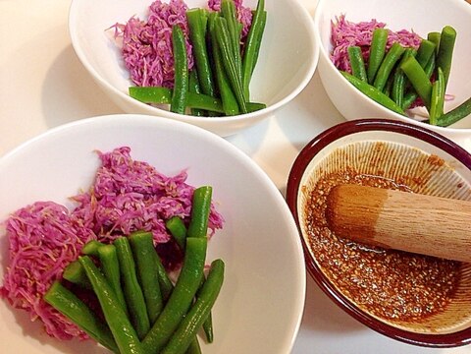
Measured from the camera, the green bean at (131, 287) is 13.7 inches away.
